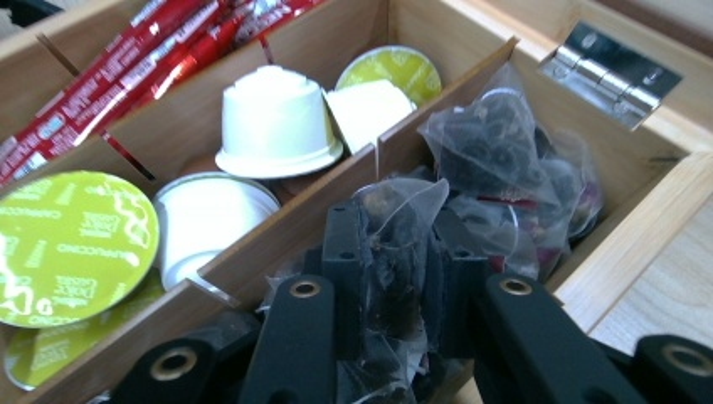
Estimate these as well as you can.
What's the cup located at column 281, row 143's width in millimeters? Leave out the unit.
40
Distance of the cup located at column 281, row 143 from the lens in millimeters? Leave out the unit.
134
